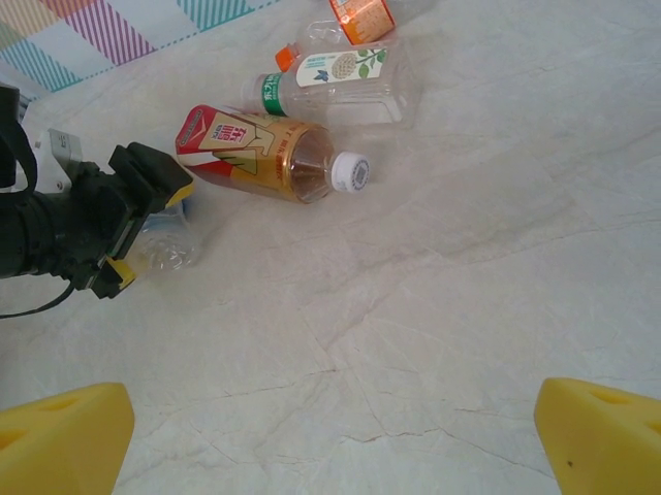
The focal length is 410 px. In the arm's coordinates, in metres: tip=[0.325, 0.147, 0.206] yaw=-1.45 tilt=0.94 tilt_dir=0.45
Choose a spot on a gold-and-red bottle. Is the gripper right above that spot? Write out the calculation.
Gold-and-red bottle: at (259, 155)
Spot straight below the gripper: (458, 416)
Gap right in the picture: about -0.116 m
Gap up in the picture: about 0.192 m
Picture right, in the arm's axes = (cos(yaw), sin(yaw)) = (cos(-1.45), sin(-1.45)) = (0.121, -0.993)
Picture up, in the arm's axes = (-sin(yaw), cos(yaw)) = (0.993, 0.121)
Move = gap right * picture right + gap up * picture up = -0.116 * (0.121, -0.993) + 0.192 * (0.993, 0.121) = (0.177, 0.138) m
New position = tip + move = (0.325, 0.147) + (0.177, 0.138) = (0.502, 0.285) m
Length of the move = sqrt(0.177^2 + 0.138^2) = 0.224 m
Lined up (within 0.02 m)? 0.224 >= 0.02, so no
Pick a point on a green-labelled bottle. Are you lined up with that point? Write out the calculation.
Green-labelled bottle: at (342, 83)
Spot straight below the gripper: (458, 416)
Gap right in the picture: about -0.046 m
Gap up in the picture: about 0.239 m
Picture right, in the arm's axes = (cos(yaw), sin(yaw)) = (cos(-1.45), sin(-1.45)) = (0.121, -0.993)
Picture up, in the arm's axes = (-sin(yaw), cos(yaw)) = (0.993, 0.121)
Move = gap right * picture right + gap up * picture up = -0.046 * (0.121, -0.993) + 0.239 * (0.993, 0.121) = (0.232, 0.075) m
New position = tip + move = (0.325, 0.147) + (0.232, 0.075) = (0.557, 0.222) m
Length of the move = sqrt(0.232^2 + 0.075^2) = 0.244 m
Lined up (within 0.02 m)? 0.244 >= 0.02, so no
